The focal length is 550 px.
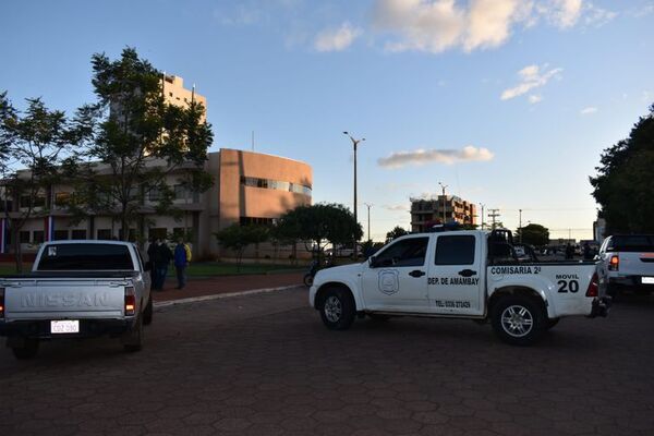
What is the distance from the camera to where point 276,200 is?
59.1 m

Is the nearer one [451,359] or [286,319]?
[451,359]

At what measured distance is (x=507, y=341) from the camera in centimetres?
864

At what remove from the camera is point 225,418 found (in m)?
5.02

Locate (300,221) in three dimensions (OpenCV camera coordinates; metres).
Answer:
(-1.94, 0.28, 39.56)

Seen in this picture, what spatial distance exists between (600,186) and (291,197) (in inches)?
1252

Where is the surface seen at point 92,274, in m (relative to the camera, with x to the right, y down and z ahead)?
(-3.31, 0.79, 7.68)

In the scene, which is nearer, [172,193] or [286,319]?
[286,319]

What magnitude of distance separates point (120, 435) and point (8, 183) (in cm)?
1866

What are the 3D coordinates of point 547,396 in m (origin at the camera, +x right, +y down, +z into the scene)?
(2.32, 1.87, 5.74)

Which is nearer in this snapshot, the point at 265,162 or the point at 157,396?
the point at 157,396

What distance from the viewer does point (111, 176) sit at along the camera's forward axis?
71.8ft

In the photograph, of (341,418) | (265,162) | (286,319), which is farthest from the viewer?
(265,162)

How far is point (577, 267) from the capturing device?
8258 mm

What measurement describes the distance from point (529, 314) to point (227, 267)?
33.5 m

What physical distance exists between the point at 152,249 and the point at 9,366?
10.7 metres

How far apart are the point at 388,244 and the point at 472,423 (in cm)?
529

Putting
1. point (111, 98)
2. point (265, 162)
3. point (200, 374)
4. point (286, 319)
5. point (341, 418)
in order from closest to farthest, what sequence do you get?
point (341, 418) → point (200, 374) → point (286, 319) → point (111, 98) → point (265, 162)

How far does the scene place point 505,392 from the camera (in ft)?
19.3

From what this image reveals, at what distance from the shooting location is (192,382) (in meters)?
6.38

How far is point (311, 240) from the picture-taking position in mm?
41250

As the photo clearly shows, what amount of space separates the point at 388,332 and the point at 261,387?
14.1 ft

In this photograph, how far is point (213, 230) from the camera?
54344 mm
